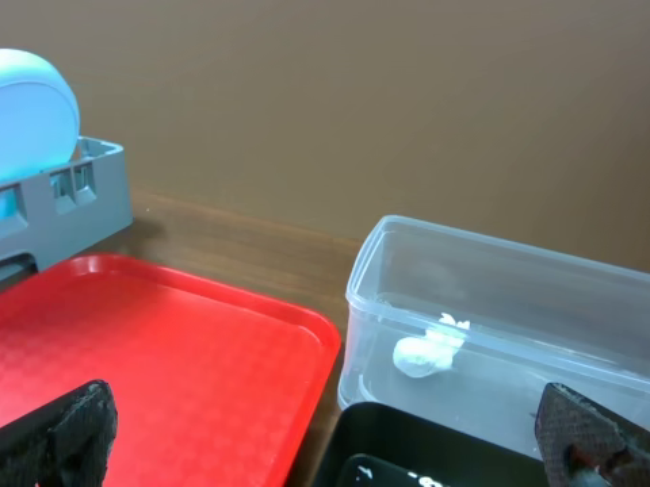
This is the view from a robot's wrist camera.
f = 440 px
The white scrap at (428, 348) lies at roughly 29.0 cm from the camera.
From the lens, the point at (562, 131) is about 52.0 cm away.
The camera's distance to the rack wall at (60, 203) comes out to 46.6 cm.
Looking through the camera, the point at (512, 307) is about 44.1 cm away.
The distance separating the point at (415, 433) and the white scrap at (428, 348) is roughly 5.8 cm.
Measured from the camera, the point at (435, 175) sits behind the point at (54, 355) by 22.9 cm.
